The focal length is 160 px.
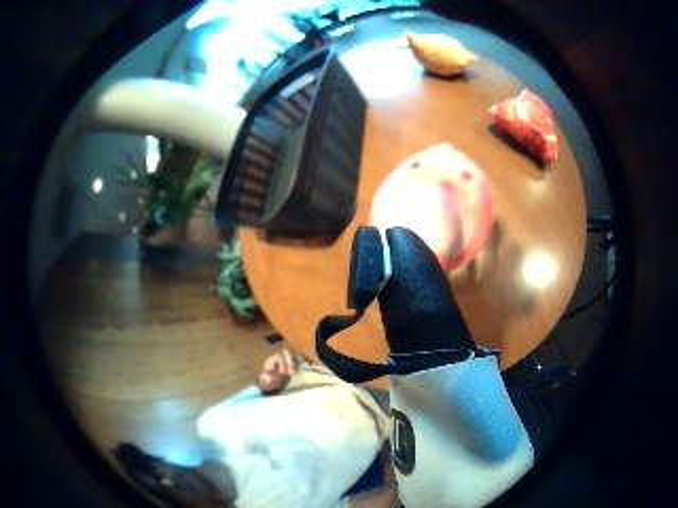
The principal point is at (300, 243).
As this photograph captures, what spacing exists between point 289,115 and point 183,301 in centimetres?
144.0

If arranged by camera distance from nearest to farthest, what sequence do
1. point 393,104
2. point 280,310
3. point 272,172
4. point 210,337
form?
1. point 393,104
2. point 280,310
3. point 272,172
4. point 210,337

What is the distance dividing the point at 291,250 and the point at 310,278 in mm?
79

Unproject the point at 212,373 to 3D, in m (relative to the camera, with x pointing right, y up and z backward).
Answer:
(-0.410, -0.611, -0.570)

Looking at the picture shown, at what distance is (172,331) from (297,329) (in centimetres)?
95.2

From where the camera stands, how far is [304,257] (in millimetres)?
327

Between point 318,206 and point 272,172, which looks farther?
point 272,172

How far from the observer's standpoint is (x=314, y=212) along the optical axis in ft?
0.661

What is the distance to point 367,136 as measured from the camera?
9.91 inches

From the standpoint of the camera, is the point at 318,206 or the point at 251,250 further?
the point at 251,250

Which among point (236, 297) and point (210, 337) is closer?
point (210, 337)

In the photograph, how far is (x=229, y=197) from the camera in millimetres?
399

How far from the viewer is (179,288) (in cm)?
127.6

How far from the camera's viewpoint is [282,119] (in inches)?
17.08

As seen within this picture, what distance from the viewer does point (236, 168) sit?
401 millimetres

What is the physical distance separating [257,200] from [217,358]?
0.821 metres

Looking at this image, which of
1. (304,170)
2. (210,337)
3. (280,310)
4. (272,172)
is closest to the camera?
(304,170)

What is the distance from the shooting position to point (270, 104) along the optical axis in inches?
15.63

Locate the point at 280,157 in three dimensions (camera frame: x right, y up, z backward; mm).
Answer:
(-61, 259, -460)

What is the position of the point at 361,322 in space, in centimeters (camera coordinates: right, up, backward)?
(9.2, -12.3, -22.8)

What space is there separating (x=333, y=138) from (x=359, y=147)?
0.081 metres

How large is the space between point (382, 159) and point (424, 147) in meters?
0.071

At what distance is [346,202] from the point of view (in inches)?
9.45
